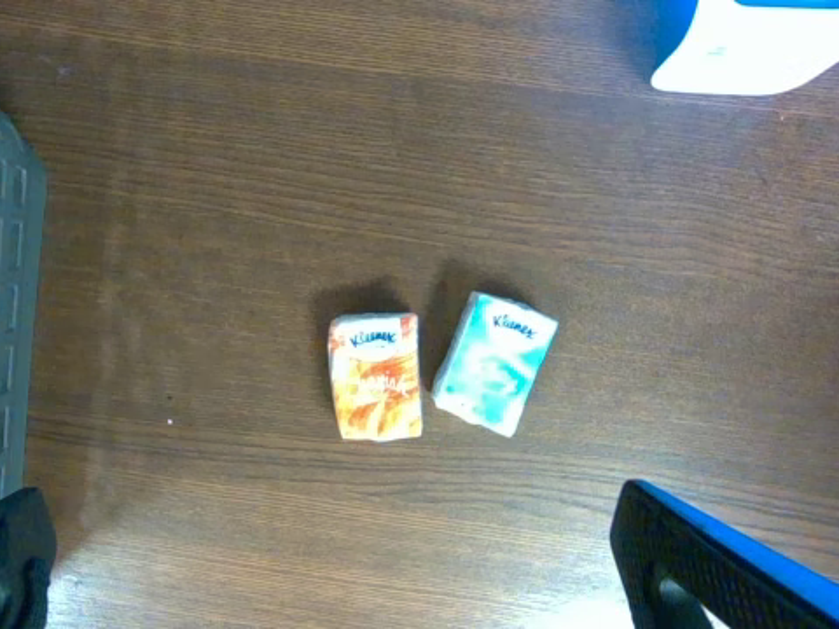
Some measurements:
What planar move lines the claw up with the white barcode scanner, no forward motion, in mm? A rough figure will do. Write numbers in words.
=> right by two hundred nineteen millimetres and up by seventy millimetres
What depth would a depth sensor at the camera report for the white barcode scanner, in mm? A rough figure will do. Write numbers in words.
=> three hundred three millimetres
